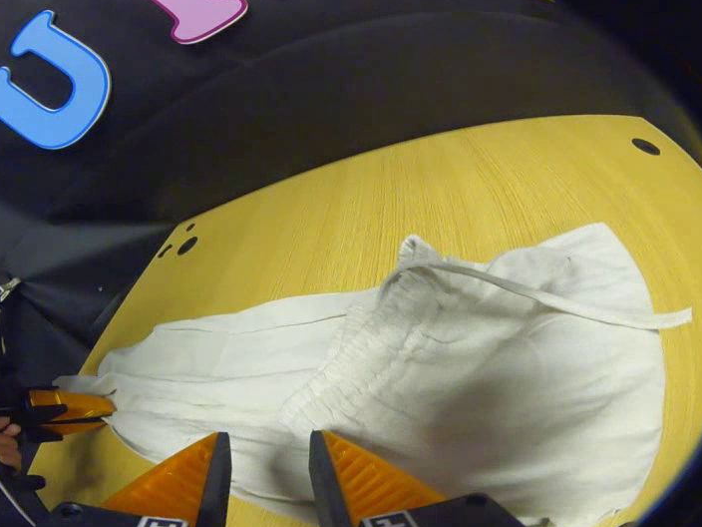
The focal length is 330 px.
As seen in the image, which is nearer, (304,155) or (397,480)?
(397,480)

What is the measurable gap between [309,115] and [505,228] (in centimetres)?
32.1

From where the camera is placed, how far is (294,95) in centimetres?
39.3

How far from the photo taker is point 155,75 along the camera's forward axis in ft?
1.051

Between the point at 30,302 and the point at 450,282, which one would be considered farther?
the point at 30,302

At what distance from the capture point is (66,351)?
69.2cm

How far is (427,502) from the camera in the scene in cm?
7.4

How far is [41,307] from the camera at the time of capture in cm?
62.1

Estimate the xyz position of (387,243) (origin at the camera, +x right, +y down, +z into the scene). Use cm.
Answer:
(3.8, -2.4, 32.3)

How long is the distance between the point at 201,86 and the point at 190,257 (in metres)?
0.329

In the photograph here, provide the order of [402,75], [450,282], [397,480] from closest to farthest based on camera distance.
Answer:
1. [397,480]
2. [450,282]
3. [402,75]

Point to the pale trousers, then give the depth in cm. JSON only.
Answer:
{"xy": [480, 381], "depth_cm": 16.6}

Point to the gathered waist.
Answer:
(360,351)

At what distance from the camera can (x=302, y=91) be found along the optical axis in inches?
15.29

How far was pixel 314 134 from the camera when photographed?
45.8 centimetres

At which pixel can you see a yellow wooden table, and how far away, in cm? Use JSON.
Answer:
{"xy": [380, 192], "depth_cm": 39.5}

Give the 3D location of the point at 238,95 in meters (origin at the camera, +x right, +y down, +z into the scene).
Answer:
(-0.137, -0.280, 0.381)

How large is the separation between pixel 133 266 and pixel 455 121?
0.812 m

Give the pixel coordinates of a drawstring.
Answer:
[570,303]

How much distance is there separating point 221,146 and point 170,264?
0.268 meters

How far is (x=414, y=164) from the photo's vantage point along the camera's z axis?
41.8 centimetres
